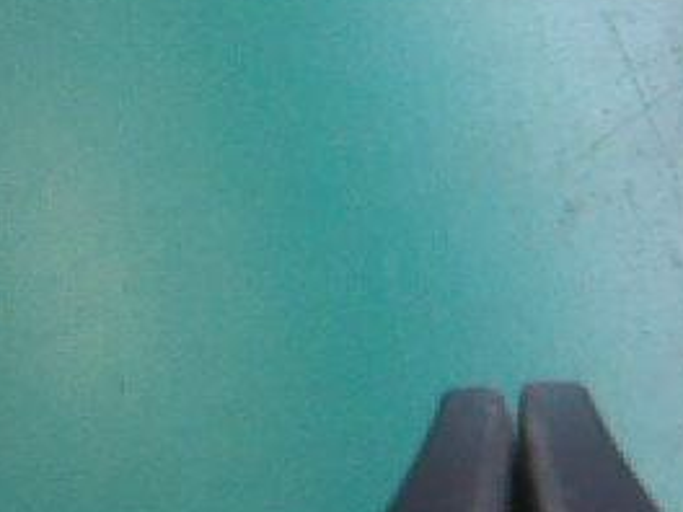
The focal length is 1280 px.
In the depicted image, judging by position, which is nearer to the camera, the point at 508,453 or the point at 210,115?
the point at 508,453

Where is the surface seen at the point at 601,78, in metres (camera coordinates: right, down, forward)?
(0.079, -0.054, 0.384)

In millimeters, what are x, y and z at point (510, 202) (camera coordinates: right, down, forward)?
(50, -16, 379)

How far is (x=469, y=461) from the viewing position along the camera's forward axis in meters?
0.101

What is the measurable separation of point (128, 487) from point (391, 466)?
0.251 ft

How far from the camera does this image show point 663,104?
1.233 feet

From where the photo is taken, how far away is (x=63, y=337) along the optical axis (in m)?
0.405

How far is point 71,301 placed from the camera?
40.9cm

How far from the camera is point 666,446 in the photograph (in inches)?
13.47

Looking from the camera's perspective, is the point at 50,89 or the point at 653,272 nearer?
the point at 653,272

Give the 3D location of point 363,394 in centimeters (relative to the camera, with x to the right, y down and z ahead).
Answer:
(0.7, 3.9, 37.1)

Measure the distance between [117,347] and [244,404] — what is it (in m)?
0.045

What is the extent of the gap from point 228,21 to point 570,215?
13.7 cm

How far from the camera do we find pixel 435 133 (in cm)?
39.4

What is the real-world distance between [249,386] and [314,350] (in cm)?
2.1

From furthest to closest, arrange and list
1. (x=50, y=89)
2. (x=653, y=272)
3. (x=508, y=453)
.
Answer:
1. (x=50, y=89)
2. (x=653, y=272)
3. (x=508, y=453)

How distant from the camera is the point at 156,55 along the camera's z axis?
43.3cm

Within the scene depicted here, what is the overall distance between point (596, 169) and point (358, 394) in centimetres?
9.6

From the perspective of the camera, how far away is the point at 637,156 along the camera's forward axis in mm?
373

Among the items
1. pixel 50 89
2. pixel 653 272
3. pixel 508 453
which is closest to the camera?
pixel 508 453

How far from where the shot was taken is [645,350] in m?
0.352

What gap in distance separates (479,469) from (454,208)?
287 millimetres
